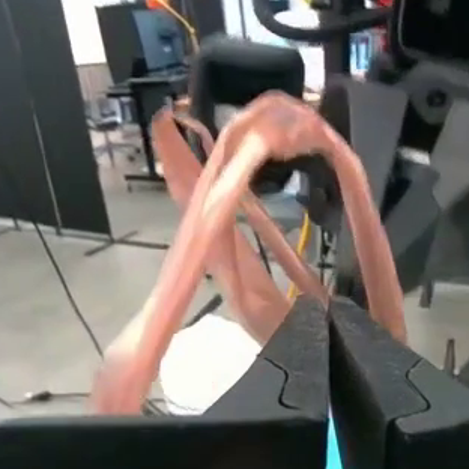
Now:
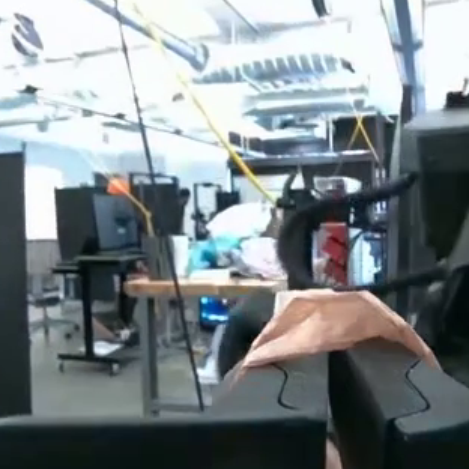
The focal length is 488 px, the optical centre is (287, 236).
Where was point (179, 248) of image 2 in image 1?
hidden
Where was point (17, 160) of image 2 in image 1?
out of view
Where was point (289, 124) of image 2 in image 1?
out of view
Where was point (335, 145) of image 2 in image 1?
out of view
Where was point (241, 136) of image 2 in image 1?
out of view
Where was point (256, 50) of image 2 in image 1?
out of view
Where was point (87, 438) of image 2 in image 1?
on the gripper
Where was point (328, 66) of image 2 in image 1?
out of view
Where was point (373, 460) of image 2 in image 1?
on the gripper
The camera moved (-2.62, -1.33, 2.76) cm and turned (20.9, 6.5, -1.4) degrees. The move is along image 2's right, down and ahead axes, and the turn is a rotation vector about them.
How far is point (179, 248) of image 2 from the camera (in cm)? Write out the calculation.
In image 1: hidden, so can't triangulate
Depth ≈ 258.9 cm
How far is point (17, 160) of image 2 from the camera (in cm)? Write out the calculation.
In image 1: out of view, so can't triangulate
Depth ≈ 303.1 cm
